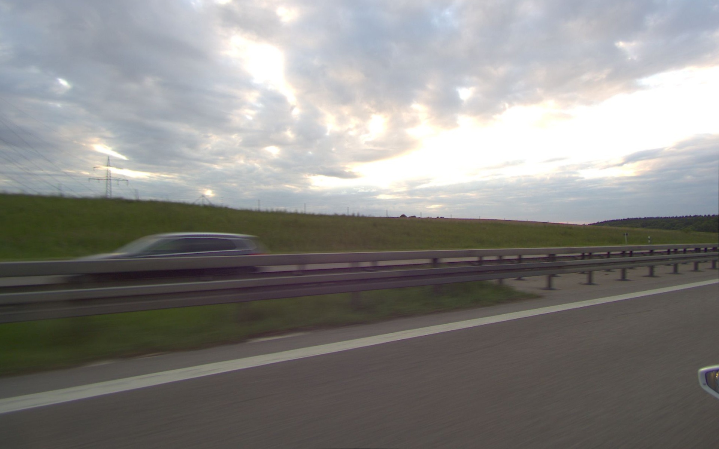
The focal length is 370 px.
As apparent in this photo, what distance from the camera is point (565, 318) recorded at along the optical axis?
6425mm

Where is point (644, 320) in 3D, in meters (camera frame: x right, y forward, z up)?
(4.83, 6.31, -1.53)

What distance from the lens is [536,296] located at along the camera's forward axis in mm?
8334

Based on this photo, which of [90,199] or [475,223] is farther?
[475,223]

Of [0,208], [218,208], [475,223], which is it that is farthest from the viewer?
[475,223]

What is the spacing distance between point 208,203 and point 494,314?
30.5 metres

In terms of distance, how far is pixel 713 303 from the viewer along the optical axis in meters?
7.87

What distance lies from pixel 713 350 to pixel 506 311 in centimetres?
277

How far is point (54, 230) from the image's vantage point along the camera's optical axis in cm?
2078

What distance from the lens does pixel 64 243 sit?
19.3 metres

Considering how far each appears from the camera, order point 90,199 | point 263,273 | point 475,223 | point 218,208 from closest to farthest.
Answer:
1. point 263,273
2. point 90,199
3. point 218,208
4. point 475,223

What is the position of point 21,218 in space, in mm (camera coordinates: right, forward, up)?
(-19727, 21336, 476)

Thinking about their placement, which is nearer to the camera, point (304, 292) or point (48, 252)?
point (304, 292)

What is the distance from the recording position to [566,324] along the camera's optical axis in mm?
5990

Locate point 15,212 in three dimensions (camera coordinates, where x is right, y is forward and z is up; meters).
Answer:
(-20.71, 22.02, 0.87)

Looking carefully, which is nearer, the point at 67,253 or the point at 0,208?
the point at 67,253

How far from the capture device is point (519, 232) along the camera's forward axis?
152 ft

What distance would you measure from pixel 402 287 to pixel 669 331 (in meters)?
4.17

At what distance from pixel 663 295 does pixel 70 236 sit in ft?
84.0

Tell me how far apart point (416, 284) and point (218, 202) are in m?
29.6

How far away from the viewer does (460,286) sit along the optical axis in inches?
324

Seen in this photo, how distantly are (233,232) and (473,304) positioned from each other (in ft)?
66.6

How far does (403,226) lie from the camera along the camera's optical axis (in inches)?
1456
